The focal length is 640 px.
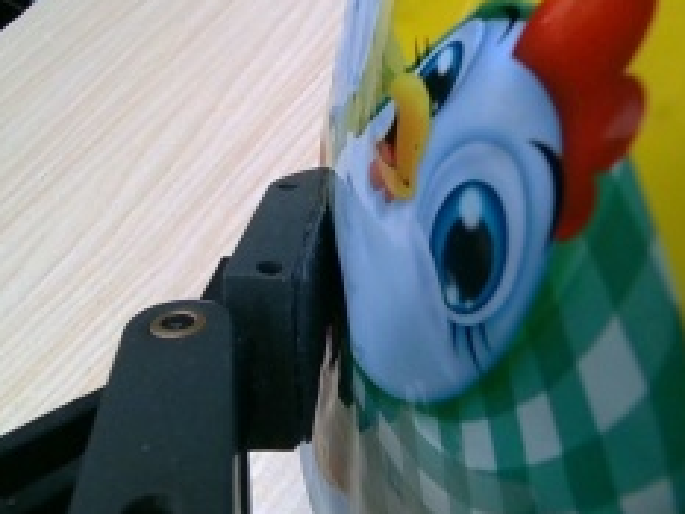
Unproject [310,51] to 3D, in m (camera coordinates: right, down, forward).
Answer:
(-0.013, -0.087, 0.267)

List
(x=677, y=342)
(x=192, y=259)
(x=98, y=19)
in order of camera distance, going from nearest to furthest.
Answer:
(x=677, y=342), (x=192, y=259), (x=98, y=19)

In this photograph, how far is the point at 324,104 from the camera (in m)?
0.244

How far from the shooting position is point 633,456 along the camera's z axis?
5.3cm

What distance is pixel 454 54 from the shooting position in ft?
0.223

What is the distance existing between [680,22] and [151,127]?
0.269 m

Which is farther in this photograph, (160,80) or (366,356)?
(160,80)

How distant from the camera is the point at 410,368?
0.253 feet

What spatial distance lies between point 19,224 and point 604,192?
28.9cm

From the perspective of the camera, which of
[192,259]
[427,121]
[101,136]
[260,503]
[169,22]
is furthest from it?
[169,22]

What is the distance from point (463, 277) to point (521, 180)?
1.3cm

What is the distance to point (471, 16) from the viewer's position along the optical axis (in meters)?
0.066

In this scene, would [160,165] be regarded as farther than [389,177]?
Yes

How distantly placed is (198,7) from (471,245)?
1.011 feet

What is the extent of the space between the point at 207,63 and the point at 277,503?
0.675 feet

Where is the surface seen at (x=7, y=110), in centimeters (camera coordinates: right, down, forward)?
(-18.2, -8.1, 36.1)

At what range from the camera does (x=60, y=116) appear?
0.330 metres

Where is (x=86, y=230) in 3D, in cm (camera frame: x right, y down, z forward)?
(-10.2, -1.1, 26.7)

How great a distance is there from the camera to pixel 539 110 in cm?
5.7

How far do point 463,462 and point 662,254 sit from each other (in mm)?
34

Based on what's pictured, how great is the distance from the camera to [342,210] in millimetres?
96

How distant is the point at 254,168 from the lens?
0.241 metres

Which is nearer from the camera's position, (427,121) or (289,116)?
(427,121)
